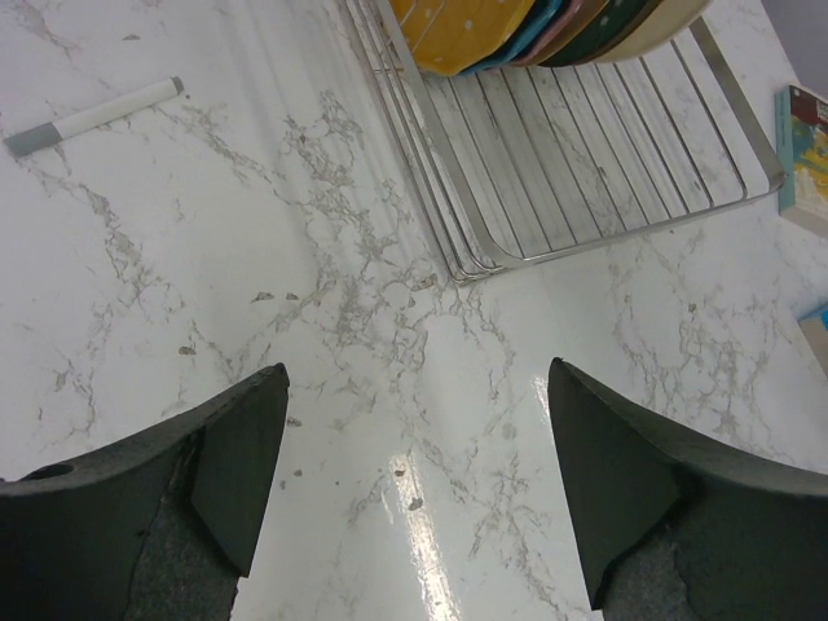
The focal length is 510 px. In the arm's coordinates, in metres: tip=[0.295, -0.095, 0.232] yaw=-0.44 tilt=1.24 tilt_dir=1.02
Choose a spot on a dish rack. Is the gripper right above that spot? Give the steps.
Dish rack: pixel (536, 164)
Where the gripper would land: (320, 443)
Gap right in the image ≈ 0.188 m
Gap up in the image ≈ 0.262 m
Image right, in the arm's axes = (cos(yaw), sin(yaw)) = (cos(-0.44), sin(-0.44)) = (0.905, -0.426)
Image up, in the arm's axes = (-sin(yaw), cos(yaw)) = (0.426, 0.905)
Move = gap right * image right + gap up * image up = 0.188 * (0.905, -0.426) + 0.262 * (0.426, 0.905) = (0.282, 0.157) m
New position = tip + move = (0.295, -0.095) + (0.282, 0.157) = (0.577, 0.062) m
Distance to move = sqrt(0.282^2 + 0.157^2) = 0.323 m
Lined up (within 0.02 m)? 0.323 >= 0.02, so no
